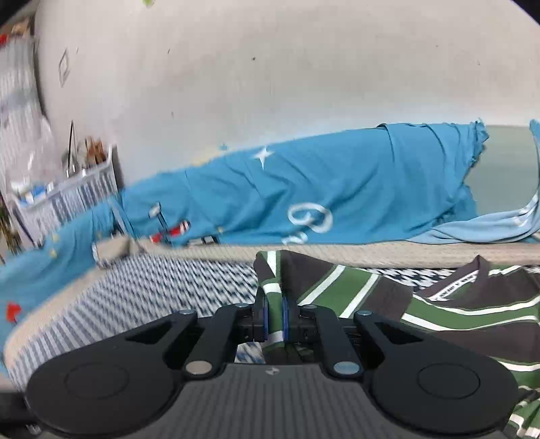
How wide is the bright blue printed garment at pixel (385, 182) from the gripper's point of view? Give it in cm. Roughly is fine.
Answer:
17
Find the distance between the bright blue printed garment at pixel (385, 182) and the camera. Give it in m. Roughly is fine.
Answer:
0.32
